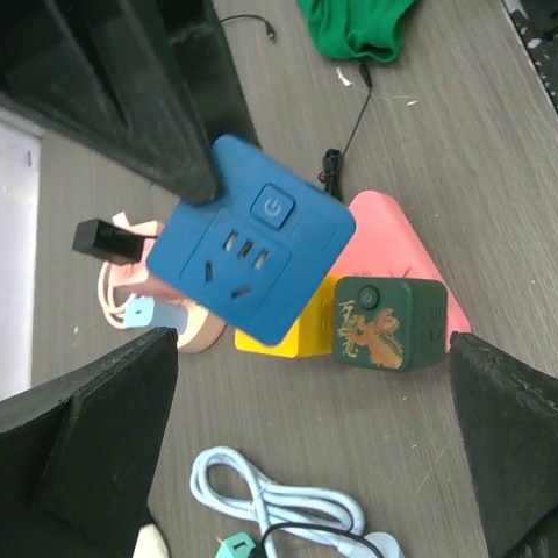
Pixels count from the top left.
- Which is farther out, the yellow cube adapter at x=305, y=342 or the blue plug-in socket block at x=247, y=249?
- The yellow cube adapter is more distant.
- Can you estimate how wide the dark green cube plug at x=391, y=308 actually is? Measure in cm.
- About 7.3cm.
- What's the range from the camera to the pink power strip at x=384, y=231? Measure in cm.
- Looks like 37.1cm.
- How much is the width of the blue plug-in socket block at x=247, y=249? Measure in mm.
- roughly 53mm
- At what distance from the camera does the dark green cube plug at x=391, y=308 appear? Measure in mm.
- About 298mm.
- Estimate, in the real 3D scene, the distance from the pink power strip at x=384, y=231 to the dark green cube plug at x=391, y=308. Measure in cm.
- Around 9.0cm.
